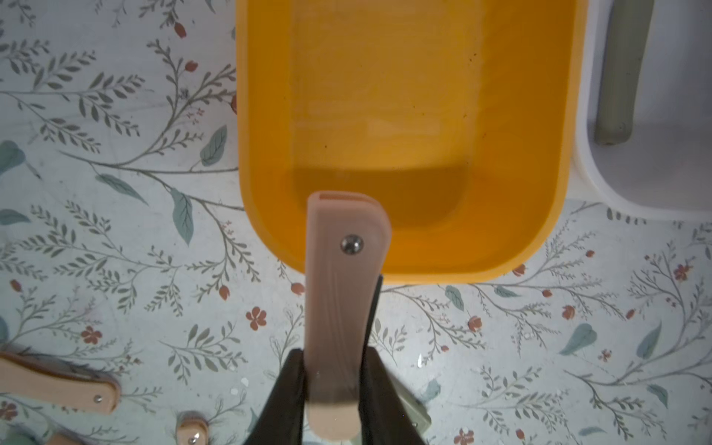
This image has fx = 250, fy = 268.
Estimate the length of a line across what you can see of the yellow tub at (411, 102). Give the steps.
True size ≈ 16.1 cm
Edges: (239, 141), (572, 141)
Apparent size = 572 - 239 = 333 px
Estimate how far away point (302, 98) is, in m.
0.17
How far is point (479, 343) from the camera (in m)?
0.20
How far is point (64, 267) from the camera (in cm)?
18.8
